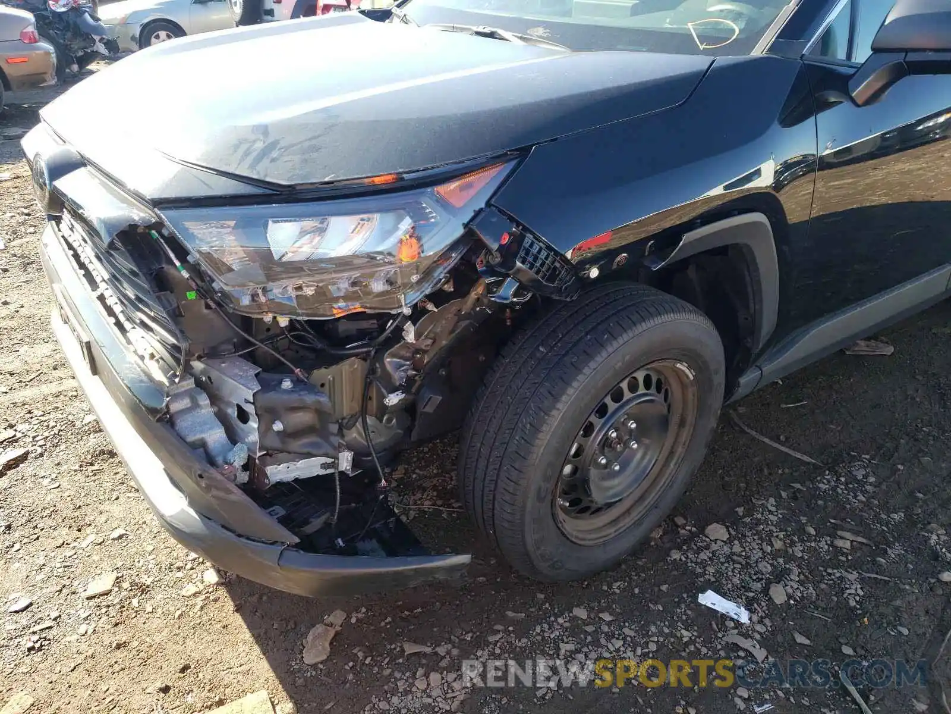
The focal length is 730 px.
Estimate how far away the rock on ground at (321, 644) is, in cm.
221.7
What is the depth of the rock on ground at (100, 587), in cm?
240.6
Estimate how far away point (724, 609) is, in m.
2.342
